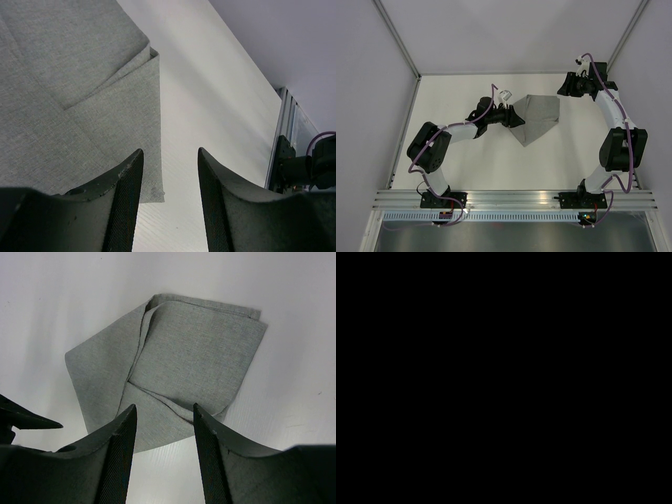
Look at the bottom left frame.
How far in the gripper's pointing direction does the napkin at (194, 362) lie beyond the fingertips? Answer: 15 cm
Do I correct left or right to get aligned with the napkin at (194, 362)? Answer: right
